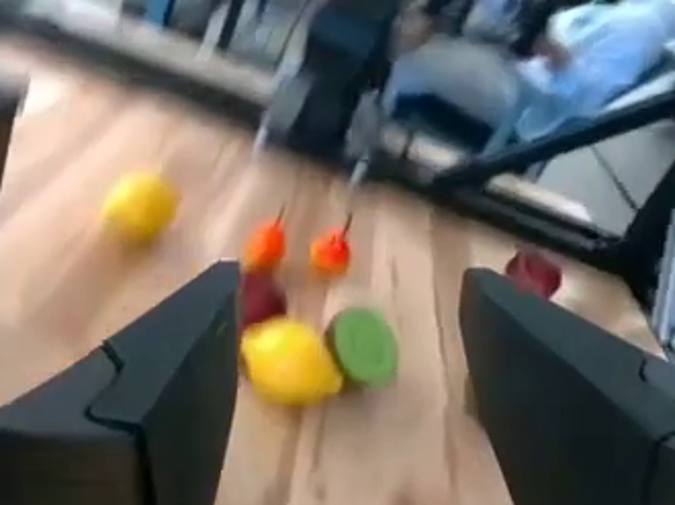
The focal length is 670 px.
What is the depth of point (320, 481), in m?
0.35
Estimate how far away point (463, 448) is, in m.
0.41
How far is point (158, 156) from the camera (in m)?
0.58
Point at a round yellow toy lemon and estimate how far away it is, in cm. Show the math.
Position in the image: (293, 371)
Opposite edges: (267, 321), (309, 404)
Size in pixels = √((309 − 267)² + (404 − 321)²) = 93 px
Actual size ≈ 5.2 cm
Depth = focal length × actual size / size in pixels = 670 × 5.2 / 93 = 37.5 cm
